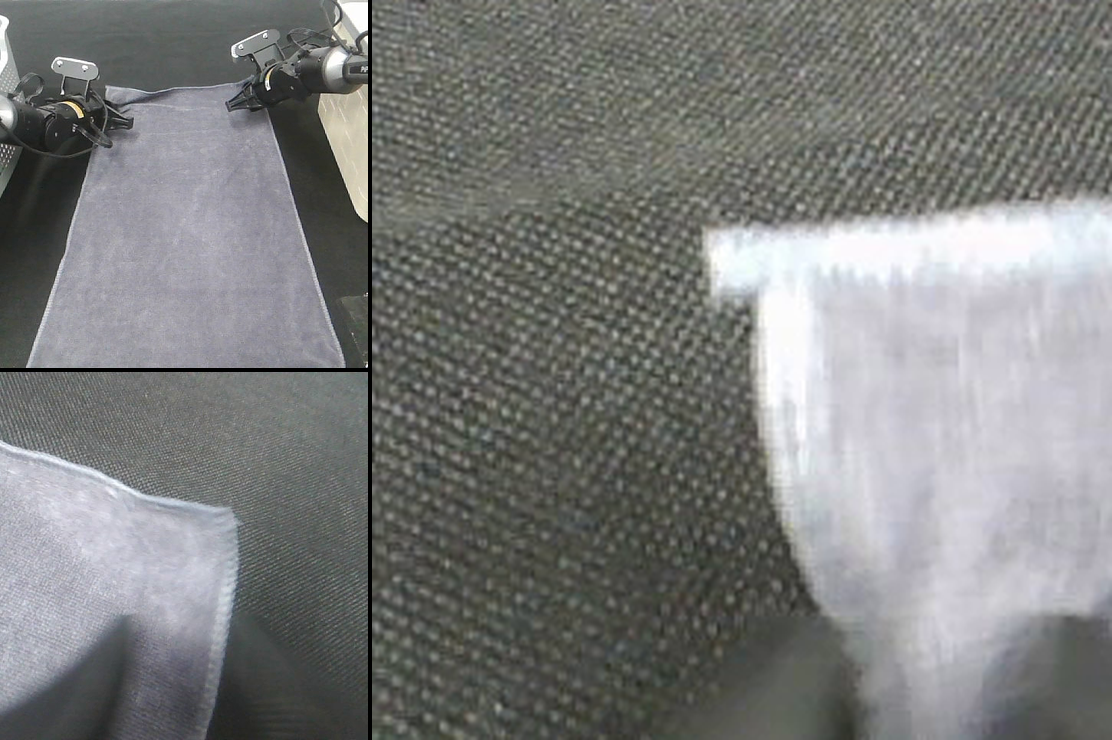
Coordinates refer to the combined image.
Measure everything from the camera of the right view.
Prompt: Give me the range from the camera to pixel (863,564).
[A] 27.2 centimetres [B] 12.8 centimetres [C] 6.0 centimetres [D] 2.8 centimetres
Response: [B]

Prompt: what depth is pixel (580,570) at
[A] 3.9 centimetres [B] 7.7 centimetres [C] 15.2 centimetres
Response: [C]

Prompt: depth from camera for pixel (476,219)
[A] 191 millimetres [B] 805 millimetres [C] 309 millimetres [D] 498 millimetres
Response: [A]

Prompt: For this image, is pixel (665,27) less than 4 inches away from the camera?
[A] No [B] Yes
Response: [A]

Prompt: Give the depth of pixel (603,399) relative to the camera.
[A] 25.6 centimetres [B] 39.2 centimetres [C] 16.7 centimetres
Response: [C]

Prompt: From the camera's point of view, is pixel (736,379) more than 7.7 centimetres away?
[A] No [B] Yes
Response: [B]

